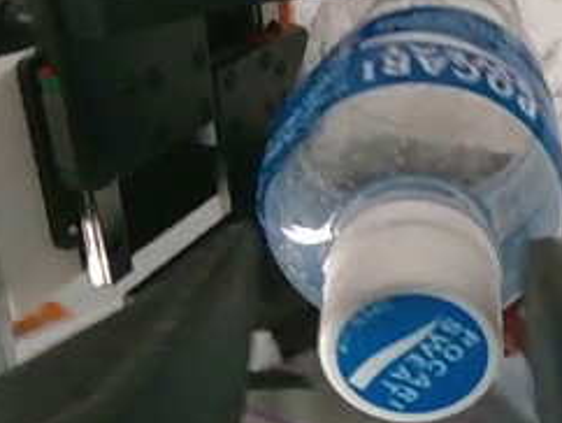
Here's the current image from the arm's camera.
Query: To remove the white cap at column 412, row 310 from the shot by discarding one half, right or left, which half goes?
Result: Right.
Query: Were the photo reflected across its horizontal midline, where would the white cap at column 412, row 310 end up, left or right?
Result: Right.
